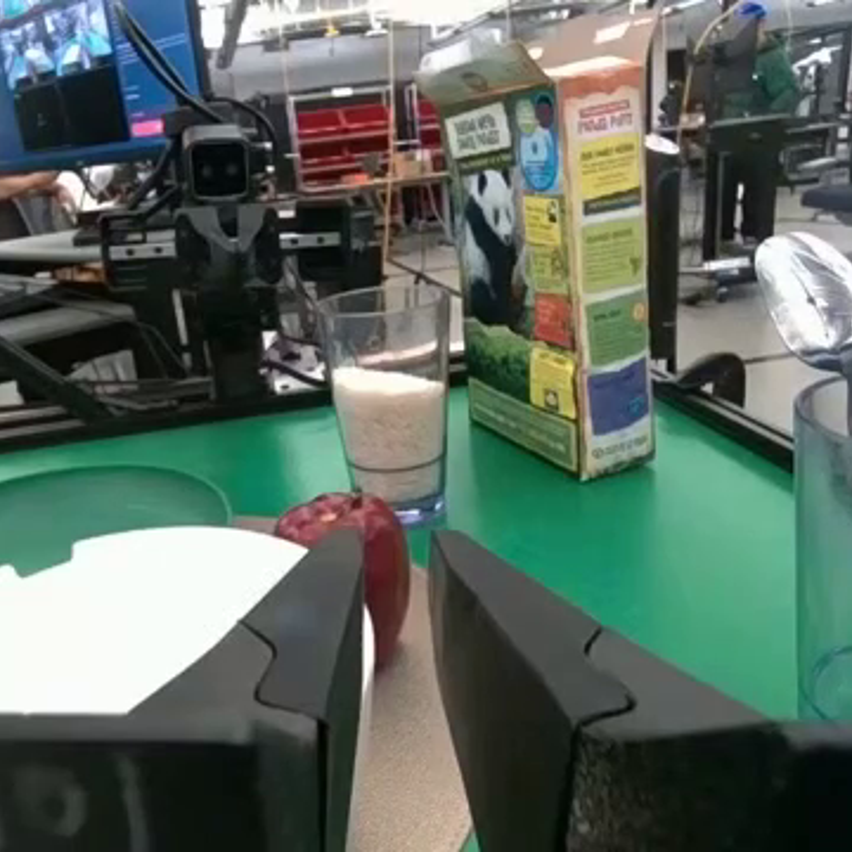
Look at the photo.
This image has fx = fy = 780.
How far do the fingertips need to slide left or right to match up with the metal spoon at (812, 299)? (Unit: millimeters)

Right by 167 millimeters.

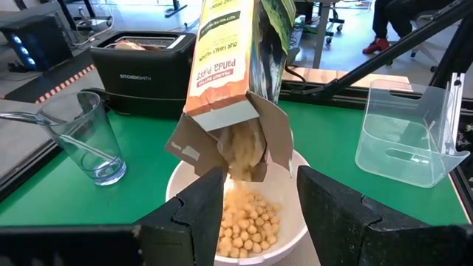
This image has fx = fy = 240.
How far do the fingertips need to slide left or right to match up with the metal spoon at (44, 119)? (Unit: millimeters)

Left by 270 millimeters.

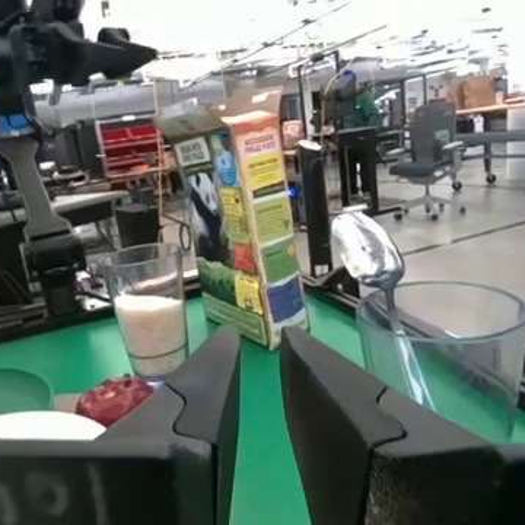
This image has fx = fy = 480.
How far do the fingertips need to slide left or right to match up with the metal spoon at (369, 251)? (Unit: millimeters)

Right by 90 millimeters.

